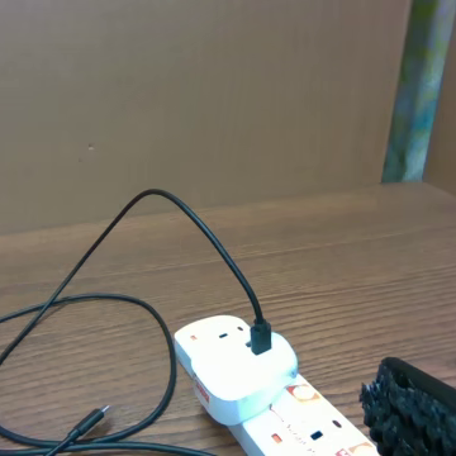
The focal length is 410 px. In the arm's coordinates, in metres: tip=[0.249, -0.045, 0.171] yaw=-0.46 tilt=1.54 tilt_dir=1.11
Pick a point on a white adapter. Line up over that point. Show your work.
White adapter: at (240, 379)
Going straight down, the gripper lands: below the picture
Error right in the picture ≈ 0.032 m
Error up in the picture ≈ 0.123 m
Picture right, in the arm's axes = (cos(yaw), sin(yaw)) = (cos(-0.46), sin(-0.46)) = (0.896, -0.444)
Picture up, in the arm's axes = (-sin(yaw), cos(yaw)) = (0.444, 0.896)
Move = error right * picture right + error up * picture up = 0.032 * (0.896, -0.444) + 0.123 * (0.444, 0.896) = (0.083, 0.096) m
Goal = tip + move = (0.249, -0.045) + (0.083, 0.096) = (0.332, 0.051) m
Length of the move = sqrt(0.083^2 + 0.096^2) = 0.127 m
Lined up to begin with (within 0.02 m)? 0.127 >= 0.02, so no
